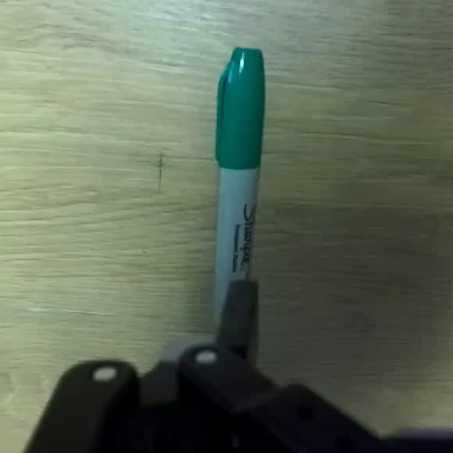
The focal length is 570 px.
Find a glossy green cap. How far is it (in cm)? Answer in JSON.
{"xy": [240, 82], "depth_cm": 24.4}
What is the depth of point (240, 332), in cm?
13.4
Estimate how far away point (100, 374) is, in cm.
11.2
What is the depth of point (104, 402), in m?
0.10
